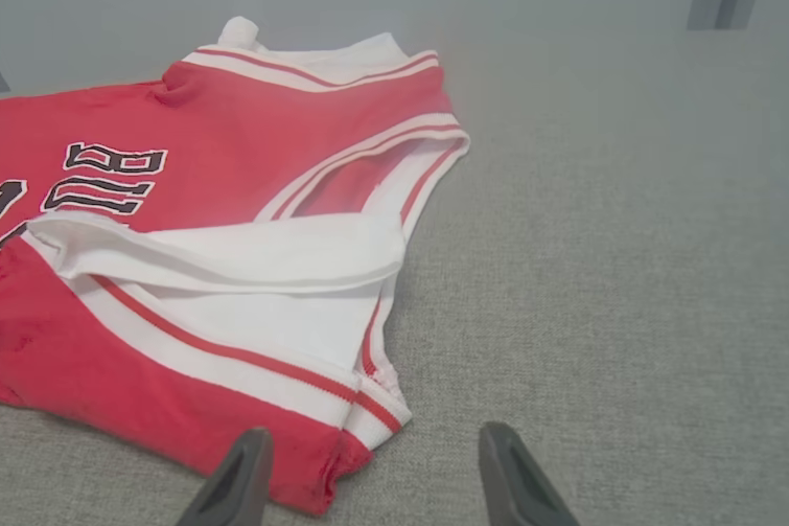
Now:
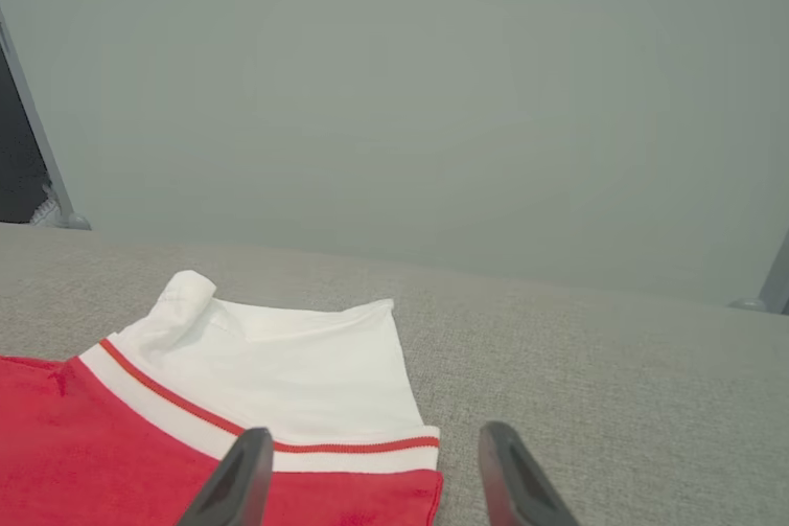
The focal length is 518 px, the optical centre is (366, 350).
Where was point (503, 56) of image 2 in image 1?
out of view
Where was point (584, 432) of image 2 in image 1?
[503, 95]
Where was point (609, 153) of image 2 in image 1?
out of view
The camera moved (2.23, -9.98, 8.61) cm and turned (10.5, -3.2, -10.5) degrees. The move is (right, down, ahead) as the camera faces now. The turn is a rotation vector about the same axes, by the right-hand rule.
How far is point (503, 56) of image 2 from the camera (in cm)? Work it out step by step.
Same point in image 1: out of view, so can't triangulate
Depth ≈ 49.6 cm
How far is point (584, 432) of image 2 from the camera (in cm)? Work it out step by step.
Same point in image 1: (503, 95)
Lens distortion: small
Without the rotation = (503, 95) rotated by (-10.5, 3.2, 10.5) degrees = (558, 230)
Parallax in y = 230 - 432 = -202 px
Pixels from centre = 230 - 350 = -120 px
Depth = (focal length * move down - pixels from centre * move ahead) / parallax = (518 * (-9.98) - (-120) * 8.61) / (-202) = (-5169.64 - (-1033.2)) / (-202) = -4136.44 / (-202) = 20.5 cm
